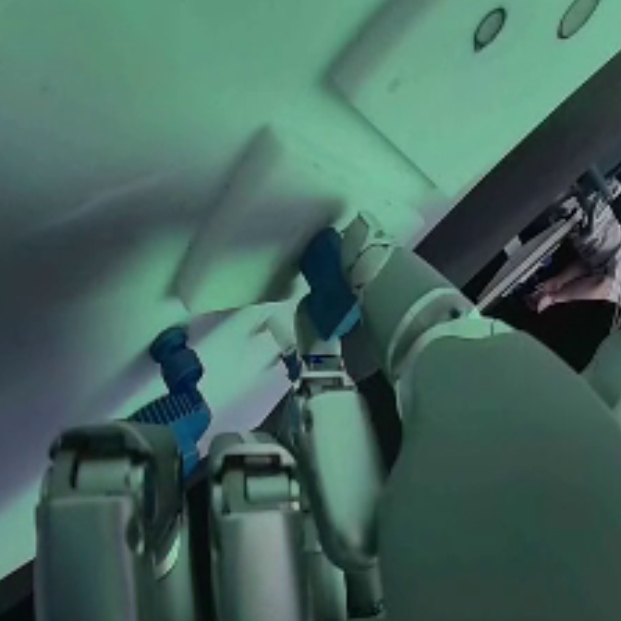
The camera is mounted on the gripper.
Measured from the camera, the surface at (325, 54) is 3.2 inches away.
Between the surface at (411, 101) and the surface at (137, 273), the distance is 3.3 inches.
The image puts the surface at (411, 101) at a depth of 4.0 inches.
